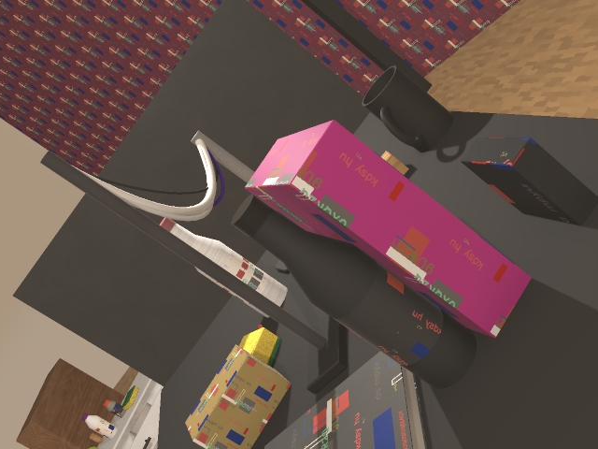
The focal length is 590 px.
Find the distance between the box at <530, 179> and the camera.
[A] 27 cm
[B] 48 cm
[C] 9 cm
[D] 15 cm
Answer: B
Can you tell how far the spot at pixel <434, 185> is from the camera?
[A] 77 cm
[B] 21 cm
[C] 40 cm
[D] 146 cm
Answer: A
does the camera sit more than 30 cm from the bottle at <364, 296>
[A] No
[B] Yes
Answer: B
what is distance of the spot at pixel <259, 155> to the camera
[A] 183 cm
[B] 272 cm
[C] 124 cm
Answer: C
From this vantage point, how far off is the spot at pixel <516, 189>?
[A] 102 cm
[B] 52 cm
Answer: B
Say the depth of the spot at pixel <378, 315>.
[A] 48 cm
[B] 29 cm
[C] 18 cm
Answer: A
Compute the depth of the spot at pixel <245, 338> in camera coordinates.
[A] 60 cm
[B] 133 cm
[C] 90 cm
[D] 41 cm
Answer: C
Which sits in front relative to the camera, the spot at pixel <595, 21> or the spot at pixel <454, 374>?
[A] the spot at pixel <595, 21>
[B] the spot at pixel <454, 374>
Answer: B
